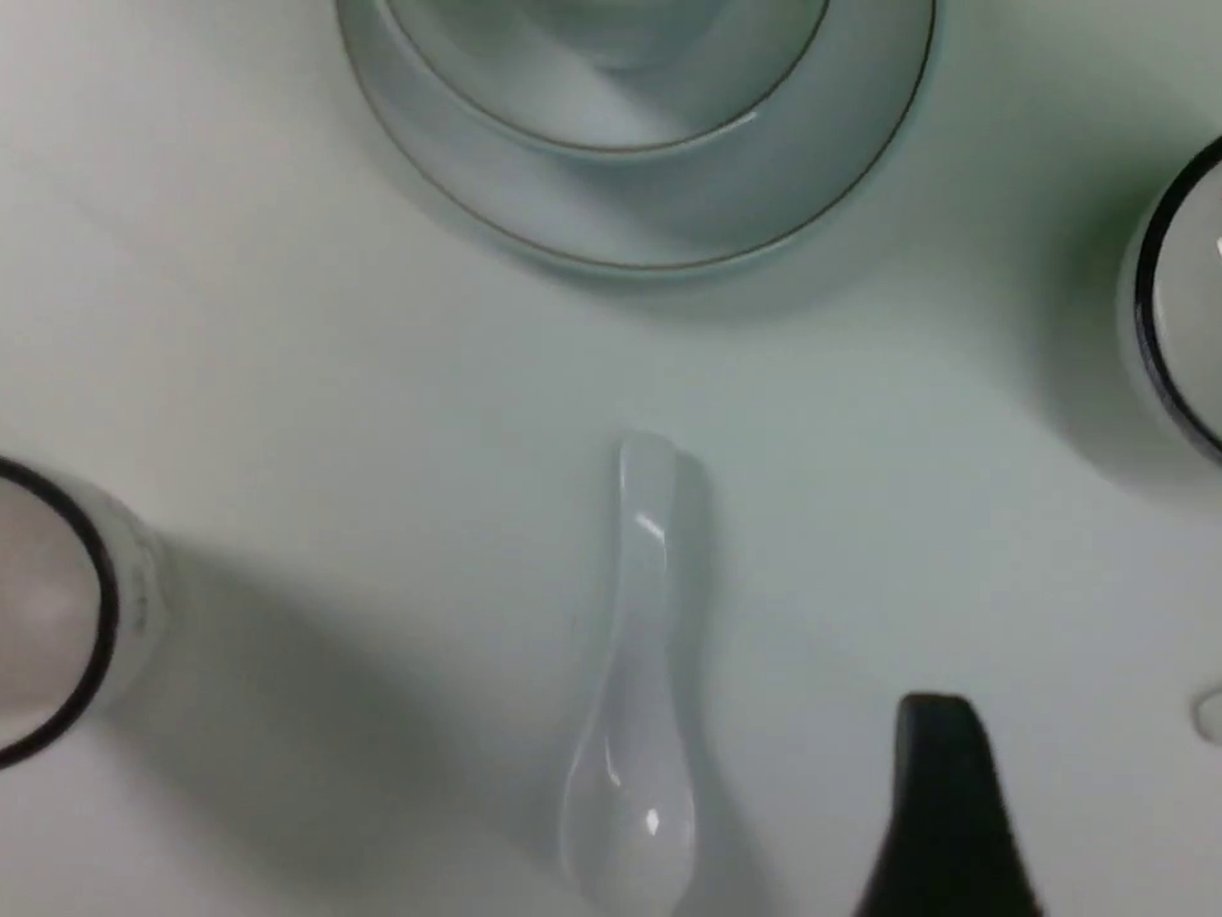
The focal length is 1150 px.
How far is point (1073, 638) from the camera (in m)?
0.372
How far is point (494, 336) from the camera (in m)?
0.358
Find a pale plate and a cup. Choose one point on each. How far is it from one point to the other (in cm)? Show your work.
Pale plate: at (691, 212), depth ~ 35.2 cm
Cup: at (47, 555), depth ~ 28.7 cm
Difference across the image ~ 18.4 cm
Depth difference = 35.2 - 28.7 = 6.5 cm
Total distance = sqrt(difference across the image**2 + depth difference**2) = sqrt(18.4**2 + 6.5**2) = 19.5 cm
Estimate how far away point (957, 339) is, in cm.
37.2
